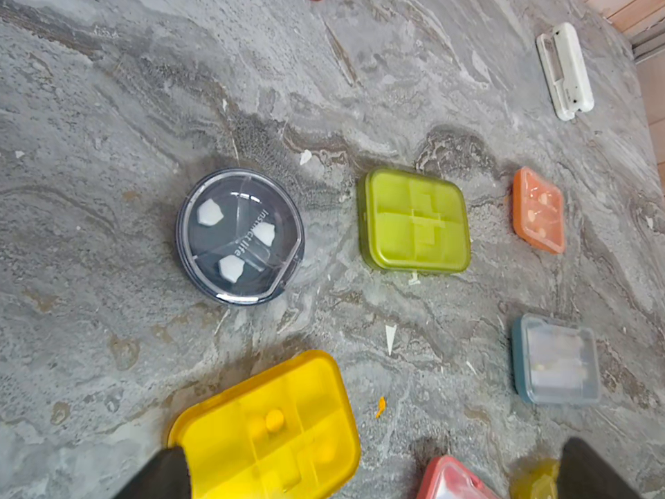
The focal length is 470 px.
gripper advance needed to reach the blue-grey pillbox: 231 millimeters
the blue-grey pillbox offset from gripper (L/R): 155 millimeters to the right
